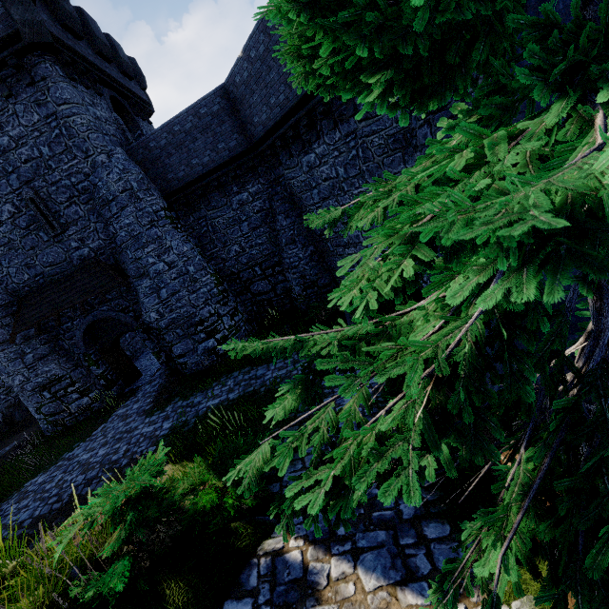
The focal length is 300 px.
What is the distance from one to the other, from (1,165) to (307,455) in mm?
16673

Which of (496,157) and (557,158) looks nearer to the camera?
(557,158)

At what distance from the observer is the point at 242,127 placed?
43.7 ft

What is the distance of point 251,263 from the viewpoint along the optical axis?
1655 centimetres

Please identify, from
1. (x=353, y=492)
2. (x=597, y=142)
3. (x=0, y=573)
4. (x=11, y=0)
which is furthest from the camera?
(x=11, y=0)

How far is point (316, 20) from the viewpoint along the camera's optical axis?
86.3 inches

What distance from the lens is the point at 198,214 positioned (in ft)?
52.1

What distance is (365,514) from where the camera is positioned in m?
4.18

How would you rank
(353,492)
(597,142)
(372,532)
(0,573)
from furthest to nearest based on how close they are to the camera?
(0,573), (372,532), (353,492), (597,142)

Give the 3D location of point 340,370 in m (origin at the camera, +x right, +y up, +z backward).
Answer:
(0.31, -0.57, -2.64)

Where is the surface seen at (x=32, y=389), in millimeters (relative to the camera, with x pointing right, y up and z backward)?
(-13209, -4141, -14805)

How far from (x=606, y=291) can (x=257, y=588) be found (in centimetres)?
457

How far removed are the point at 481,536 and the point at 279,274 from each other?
1513 cm

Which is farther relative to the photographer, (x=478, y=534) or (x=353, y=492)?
(x=478, y=534)

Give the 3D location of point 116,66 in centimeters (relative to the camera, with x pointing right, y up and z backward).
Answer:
(-1063, 1348, -1722)

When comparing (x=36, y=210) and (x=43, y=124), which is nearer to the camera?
(x=43, y=124)

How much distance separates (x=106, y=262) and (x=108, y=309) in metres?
2.38

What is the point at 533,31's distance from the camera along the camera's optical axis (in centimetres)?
181

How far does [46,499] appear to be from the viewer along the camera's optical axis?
33.9 ft

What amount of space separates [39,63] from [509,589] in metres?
19.0

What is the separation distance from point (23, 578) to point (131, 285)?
12.6 metres

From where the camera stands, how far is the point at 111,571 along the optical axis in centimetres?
363

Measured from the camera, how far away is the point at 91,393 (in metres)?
15.8
